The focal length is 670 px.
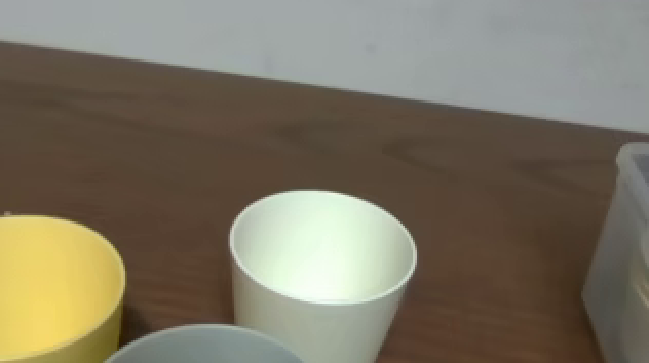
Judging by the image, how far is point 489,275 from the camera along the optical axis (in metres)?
0.407

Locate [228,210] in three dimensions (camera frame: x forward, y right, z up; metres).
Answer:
(0.431, -0.062, -0.019)

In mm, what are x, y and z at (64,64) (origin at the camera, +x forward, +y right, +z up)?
(583, -227, 102)

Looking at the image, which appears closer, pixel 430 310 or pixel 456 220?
pixel 430 310

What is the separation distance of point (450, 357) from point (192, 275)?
0.147 meters

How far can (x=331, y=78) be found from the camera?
611 millimetres

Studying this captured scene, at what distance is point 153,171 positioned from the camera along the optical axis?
0.457 meters

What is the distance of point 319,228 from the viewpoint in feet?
1.004

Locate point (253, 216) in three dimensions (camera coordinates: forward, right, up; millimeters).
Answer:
(286, -30, -15)

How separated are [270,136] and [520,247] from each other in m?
0.206

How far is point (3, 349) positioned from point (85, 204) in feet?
0.490

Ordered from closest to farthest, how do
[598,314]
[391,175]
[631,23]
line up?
[598,314], [391,175], [631,23]

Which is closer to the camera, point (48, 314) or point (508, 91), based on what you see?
point (48, 314)

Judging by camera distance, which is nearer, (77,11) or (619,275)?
(619,275)

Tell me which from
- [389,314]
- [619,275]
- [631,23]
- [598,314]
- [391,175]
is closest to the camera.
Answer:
[389,314]

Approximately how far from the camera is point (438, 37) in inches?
23.10

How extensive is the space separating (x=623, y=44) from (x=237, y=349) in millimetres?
491

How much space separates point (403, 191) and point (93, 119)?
240mm

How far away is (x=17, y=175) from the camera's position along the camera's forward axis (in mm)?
431

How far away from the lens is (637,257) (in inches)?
12.62

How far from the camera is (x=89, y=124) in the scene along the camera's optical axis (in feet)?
1.642

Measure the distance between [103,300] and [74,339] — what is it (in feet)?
0.134

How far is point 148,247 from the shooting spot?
387 mm
